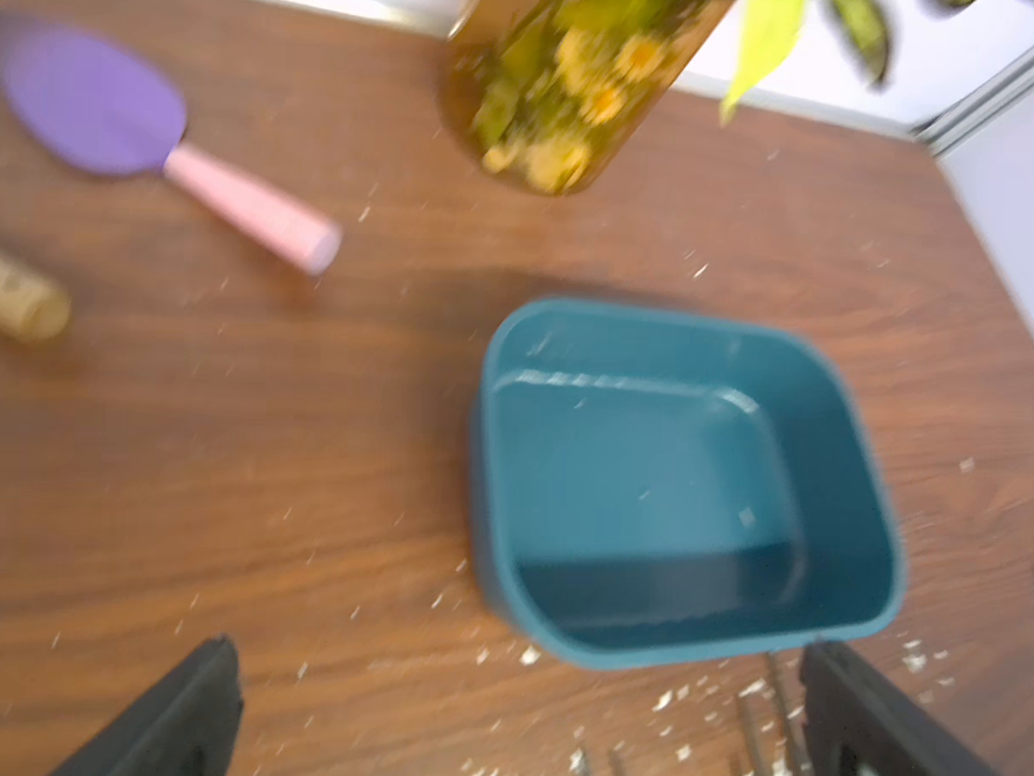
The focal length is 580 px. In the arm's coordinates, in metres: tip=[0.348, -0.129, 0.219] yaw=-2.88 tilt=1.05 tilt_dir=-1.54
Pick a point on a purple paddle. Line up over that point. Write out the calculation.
Purple paddle: at (98, 105)
Where the gripper would land: (339, 680)
Gap right in the image ≈ -0.172 m
Gap up in the image ≈ 0.256 m
Image right, in the arm's axes = (cos(yaw), sin(yaw)) = (cos(-2.88), sin(-2.88)) = (-0.966, -0.259)
Image up, in the arm's axes = (-sin(yaw), cos(yaw)) = (0.259, -0.966)
Move = gap right × image right + gap up × image up = -0.172 × (-0.966, -0.259) + 0.256 × (0.259, -0.966) = (0.232, -0.203) m
Goal = tip + move = (0.348, -0.129) + (0.232, -0.203) = (0.580, -0.332) m
Length of the move = √(0.232² + (-0.203)²) = 0.308 m
Lined up to begin with (within 0.02 m)? 0.308 ≥ 0.02, so no
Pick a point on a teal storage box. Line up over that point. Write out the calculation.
Teal storage box: at (685, 519)
Where the gripper would land: (339, 680)
Gap right in the image ≈ 0.192 m
Gap up in the image ≈ 0.081 m
Image right, in the arm's axes = (cos(yaw), sin(yaw)) = (cos(-2.88), sin(-2.88)) = (-0.966, -0.259)
Image up, in the arm's axes = (-sin(yaw), cos(yaw)) = (0.259, -0.966)
Move = gap right × image right + gap up × image up = 0.192 × (-0.966, -0.259) + 0.081 × (0.259, -0.966) = (-0.164, -0.128) m
Goal = tip + move = (0.348, -0.129) + (-0.164, -0.128) = (0.184, -0.257) m
Length of the move = √((-0.164)² + (-0.128)²) = 0.208 m
Lined up to begin with (within 0.02 m)? 0.208 ≥ 0.02, so no
